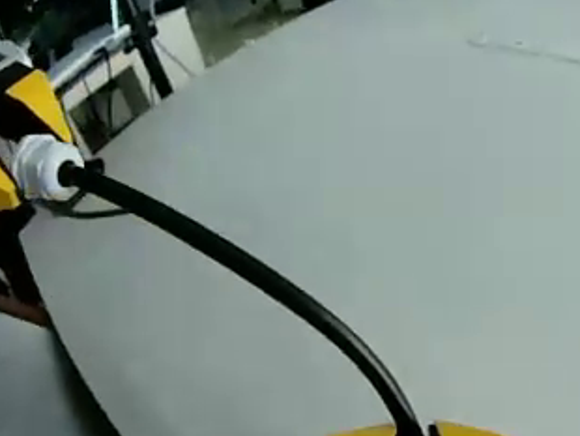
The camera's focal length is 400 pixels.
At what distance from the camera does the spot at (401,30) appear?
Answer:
57cm
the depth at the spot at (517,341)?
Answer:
18cm
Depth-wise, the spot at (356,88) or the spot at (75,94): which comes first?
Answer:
the spot at (356,88)
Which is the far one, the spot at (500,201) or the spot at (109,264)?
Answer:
the spot at (109,264)
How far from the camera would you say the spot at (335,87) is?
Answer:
47cm
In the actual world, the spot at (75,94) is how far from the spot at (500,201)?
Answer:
189cm
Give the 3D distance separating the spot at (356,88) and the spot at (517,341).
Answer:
35cm
